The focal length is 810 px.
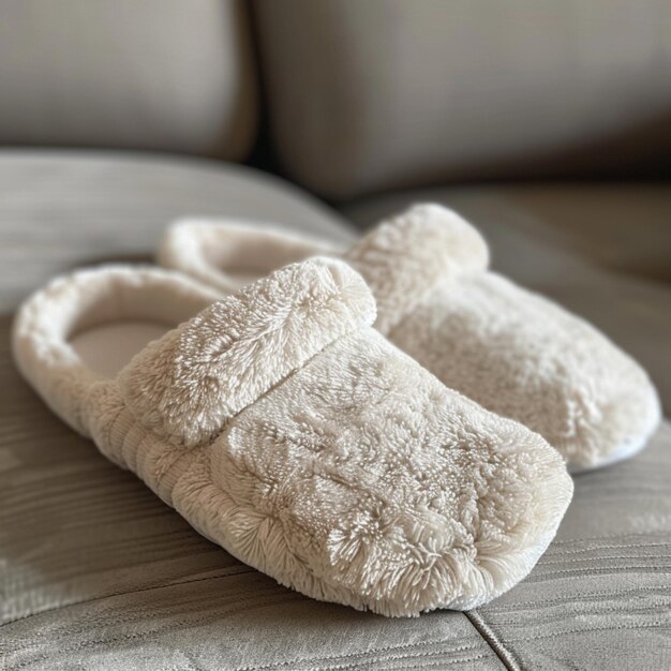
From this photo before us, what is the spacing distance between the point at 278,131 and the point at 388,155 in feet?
0.52

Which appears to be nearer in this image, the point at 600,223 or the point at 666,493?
the point at 666,493

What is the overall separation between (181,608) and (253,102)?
0.82 meters

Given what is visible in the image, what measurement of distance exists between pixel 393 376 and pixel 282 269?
0.09m

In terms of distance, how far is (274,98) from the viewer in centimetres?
111

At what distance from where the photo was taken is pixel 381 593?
398mm

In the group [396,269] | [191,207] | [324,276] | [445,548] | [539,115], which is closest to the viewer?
[445,548]

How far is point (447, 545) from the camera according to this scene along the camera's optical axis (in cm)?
40

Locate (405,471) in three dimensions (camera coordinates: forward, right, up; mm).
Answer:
(423, 36, -70)

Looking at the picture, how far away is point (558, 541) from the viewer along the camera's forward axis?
499 mm

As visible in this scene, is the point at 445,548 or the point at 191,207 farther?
the point at 191,207

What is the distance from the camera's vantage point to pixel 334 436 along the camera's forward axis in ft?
1.43

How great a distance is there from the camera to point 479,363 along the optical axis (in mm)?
563

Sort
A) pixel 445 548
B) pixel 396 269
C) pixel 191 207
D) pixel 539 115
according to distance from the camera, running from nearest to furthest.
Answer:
pixel 445 548, pixel 396 269, pixel 191 207, pixel 539 115

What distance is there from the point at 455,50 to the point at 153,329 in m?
0.62

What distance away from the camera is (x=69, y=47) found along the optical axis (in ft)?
3.24

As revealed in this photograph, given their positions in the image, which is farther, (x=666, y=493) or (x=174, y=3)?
(x=174, y=3)

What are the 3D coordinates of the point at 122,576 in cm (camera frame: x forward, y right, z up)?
(47, -12, -14)

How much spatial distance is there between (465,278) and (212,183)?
1.58ft

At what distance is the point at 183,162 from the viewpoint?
107cm

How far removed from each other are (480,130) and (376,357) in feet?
2.46

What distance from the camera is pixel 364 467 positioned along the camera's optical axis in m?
0.42

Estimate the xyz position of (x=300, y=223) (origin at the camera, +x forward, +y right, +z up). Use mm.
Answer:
(969, -41, 133)
